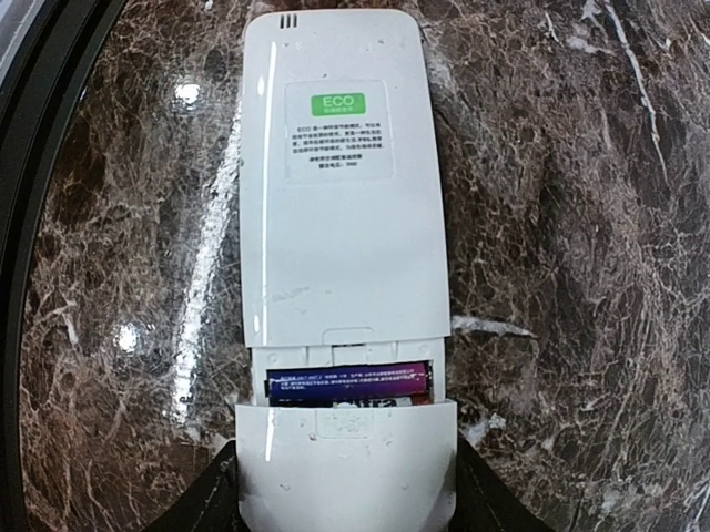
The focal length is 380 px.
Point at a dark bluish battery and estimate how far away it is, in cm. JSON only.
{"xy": [308, 385], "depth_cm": 9.7}
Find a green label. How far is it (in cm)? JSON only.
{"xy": [326, 104], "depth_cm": 9.8}
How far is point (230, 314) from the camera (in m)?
0.111
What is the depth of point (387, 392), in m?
0.097
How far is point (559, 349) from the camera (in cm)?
11.4
